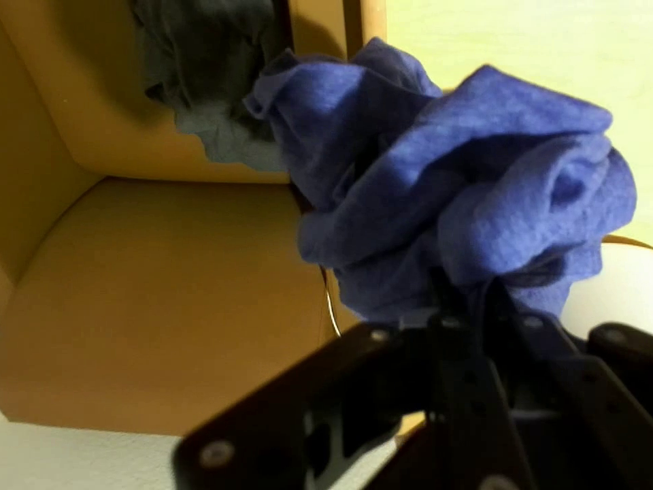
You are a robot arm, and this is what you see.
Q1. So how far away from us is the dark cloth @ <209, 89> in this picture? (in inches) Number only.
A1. 28.9

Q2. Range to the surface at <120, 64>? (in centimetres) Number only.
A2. 87.4

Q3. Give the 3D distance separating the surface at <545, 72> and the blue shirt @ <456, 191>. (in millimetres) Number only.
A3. 379

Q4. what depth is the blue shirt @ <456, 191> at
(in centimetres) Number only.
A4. 15.1

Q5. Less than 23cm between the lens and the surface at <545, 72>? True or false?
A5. False

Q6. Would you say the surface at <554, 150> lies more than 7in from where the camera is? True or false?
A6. False

